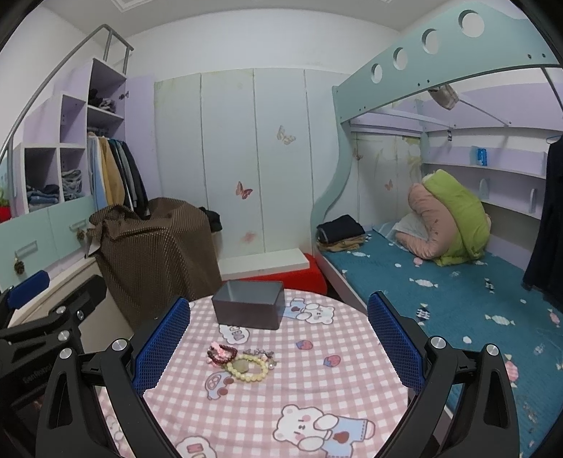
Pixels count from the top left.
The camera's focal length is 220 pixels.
Input: What's the distance from my viewpoint to the spot at <282, 396>? Measure in centimetres. No need to be exact.
Output: The camera depth at the spot at <282, 396> is 27 cm.
Input: How far off is the spot at <337, 73> from whoever took this picture? Measure in centimetres. No need to be exact.
Output: The depth of the spot at <337, 73> is 150 cm.
Input: What's the depth to the spot at <208, 359>? Measure in centimetres. No need to be exact.
Output: Measured from the camera, the spot at <208, 359> is 35 cm away.
Input: what is the distance from camera to the spot at <298, 155> minus the distance to the spot at <454, 290>
Measure in centimetres. No need to be exact.
Output: The depth gap between the spot at <454, 290> and the farther spot at <298, 155> is 77 cm.
Input: Give me the depth of the spot at <125, 310>. Measure in centimetres. No need to be exact.
Output: Along the camera's viewing axis, the spot at <125, 310> is 92 cm out.
